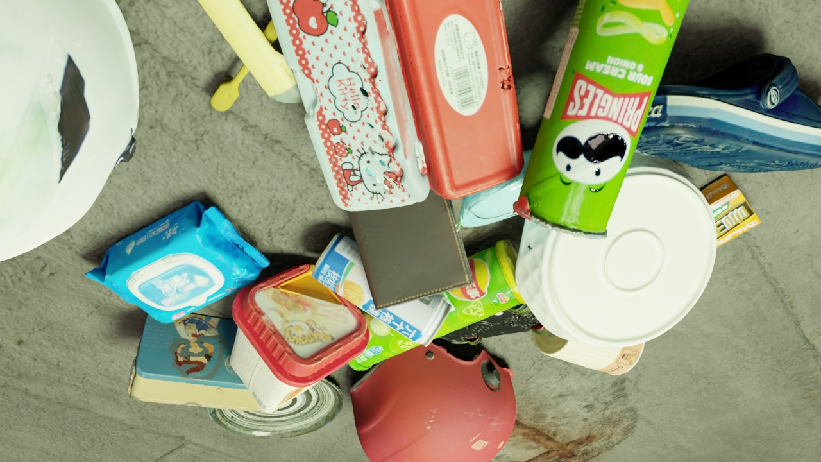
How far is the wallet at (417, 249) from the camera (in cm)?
54.4
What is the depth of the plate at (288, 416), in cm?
79.5
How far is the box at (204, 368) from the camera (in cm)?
66.3
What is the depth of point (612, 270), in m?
0.550
